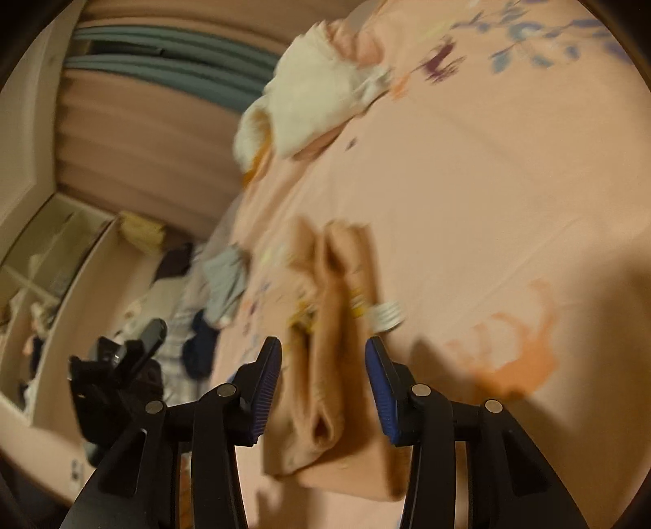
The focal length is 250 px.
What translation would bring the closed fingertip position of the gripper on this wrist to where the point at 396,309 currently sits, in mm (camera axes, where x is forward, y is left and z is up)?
(18, -43, 18)

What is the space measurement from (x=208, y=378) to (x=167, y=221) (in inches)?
54.85

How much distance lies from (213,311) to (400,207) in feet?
2.58

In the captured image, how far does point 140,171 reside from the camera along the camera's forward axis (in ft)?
4.16

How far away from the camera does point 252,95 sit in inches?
40.55

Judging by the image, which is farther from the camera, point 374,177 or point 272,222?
point 272,222

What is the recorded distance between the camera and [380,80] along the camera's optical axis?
11.93 inches

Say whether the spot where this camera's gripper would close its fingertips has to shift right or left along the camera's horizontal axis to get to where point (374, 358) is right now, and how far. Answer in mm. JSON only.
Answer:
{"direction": "right", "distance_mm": 20}

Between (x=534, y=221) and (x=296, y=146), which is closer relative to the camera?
(x=534, y=221)

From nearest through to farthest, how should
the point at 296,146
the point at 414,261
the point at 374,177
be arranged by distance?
the point at 414,261
the point at 374,177
the point at 296,146

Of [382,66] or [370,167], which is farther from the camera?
[382,66]

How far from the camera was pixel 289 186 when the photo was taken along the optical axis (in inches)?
24.35

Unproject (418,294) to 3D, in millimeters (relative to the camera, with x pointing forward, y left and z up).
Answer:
(135, -53, -9)

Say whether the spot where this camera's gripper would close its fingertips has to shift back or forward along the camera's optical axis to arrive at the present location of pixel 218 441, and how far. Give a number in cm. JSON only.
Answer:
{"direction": "back", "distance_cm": 7.7}

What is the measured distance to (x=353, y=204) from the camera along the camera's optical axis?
25.4 centimetres

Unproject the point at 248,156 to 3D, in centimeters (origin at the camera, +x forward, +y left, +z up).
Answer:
(78.7, 27.0, 43.5)

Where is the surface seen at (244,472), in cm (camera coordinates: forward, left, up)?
(24.7, 10.6, -25.9)

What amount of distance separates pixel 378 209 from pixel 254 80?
1298 mm

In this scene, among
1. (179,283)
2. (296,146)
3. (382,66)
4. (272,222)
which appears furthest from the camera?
(179,283)

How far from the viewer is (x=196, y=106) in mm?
1035

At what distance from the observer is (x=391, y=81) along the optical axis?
27.7 cm

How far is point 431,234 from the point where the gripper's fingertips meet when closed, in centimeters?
9.0

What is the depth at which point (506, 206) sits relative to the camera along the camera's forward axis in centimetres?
9.6

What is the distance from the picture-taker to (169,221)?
163.1 centimetres

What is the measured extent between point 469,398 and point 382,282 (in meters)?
0.10

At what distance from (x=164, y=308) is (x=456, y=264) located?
1.58 metres

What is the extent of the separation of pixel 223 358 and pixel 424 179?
0.68 metres
